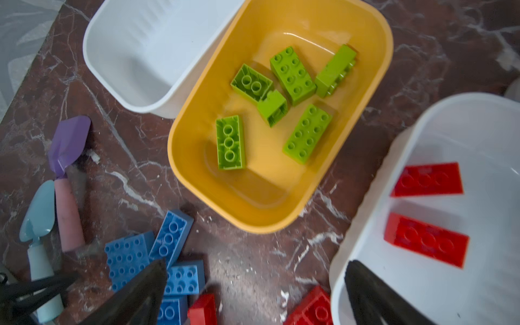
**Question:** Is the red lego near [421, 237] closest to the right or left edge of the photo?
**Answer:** right

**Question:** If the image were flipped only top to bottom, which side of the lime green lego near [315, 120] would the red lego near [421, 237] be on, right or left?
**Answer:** right

